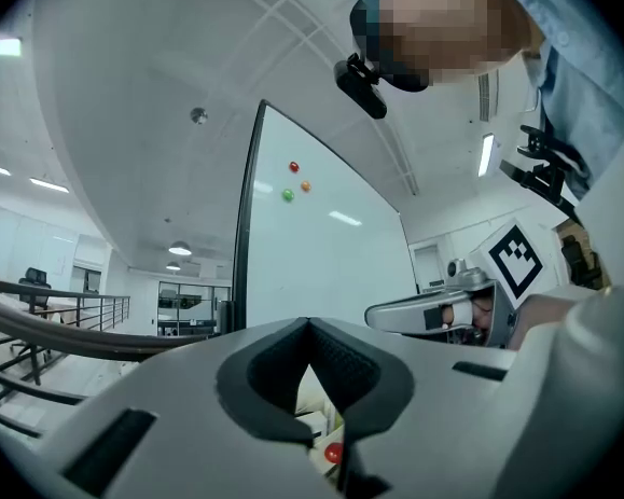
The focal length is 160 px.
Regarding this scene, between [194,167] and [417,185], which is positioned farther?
[417,185]

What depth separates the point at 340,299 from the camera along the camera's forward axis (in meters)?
0.402

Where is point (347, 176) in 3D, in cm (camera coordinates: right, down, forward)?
(15.4, -31.4, 65.0)

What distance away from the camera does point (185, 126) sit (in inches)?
62.72

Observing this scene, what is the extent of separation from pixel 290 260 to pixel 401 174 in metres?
3.779

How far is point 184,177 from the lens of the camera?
233.0 centimetres

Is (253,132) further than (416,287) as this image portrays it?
No

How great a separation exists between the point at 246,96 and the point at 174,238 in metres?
3.970

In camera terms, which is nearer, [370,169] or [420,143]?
[420,143]

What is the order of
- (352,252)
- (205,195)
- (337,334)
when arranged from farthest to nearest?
(205,195)
(352,252)
(337,334)

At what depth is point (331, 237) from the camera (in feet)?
1.444

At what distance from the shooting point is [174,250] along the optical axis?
2.775 meters

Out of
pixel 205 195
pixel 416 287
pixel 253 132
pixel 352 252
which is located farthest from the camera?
pixel 205 195

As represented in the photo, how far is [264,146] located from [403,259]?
3.219 ft

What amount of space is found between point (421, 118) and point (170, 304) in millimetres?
6950

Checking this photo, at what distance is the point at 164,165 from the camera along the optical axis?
78.26 inches

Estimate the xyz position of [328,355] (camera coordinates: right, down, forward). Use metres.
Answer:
(0.009, 0.061, 0.084)

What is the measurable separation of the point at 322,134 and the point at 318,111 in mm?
400

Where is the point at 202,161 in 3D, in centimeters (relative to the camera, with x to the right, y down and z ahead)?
(-185.5, -147.9, 219.4)

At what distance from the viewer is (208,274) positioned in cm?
433.4

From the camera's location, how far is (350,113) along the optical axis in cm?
189.6

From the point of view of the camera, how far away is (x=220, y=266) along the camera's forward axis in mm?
4636

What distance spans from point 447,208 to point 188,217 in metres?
6.305
